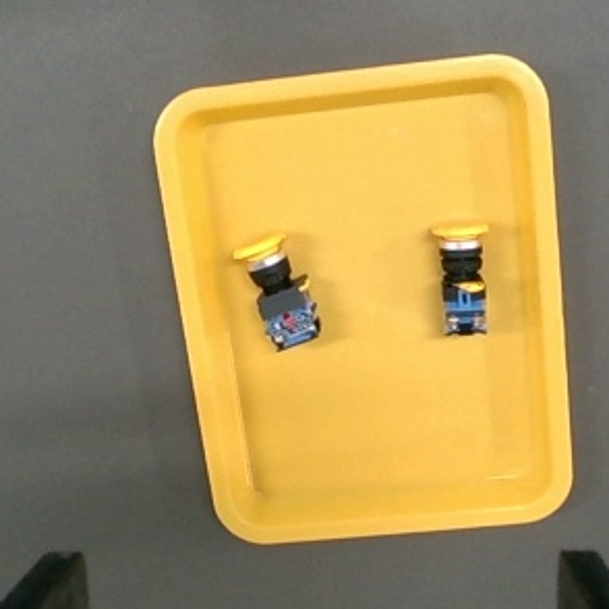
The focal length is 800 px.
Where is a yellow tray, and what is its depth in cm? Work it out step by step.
Pixel: (357, 152)
Opposite edges: (346, 71), (392, 534)
Size in the image = sqrt((392 - 346)**2 + (534 - 71)**2) = 465 px
Real size ~ 33.6 cm
Depth = focal length * real size / size in the image = 800 * 33.6 / 465 = 57.8 cm
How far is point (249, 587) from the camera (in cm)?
64.6
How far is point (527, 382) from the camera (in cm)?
59.4
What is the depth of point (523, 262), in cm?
57.1
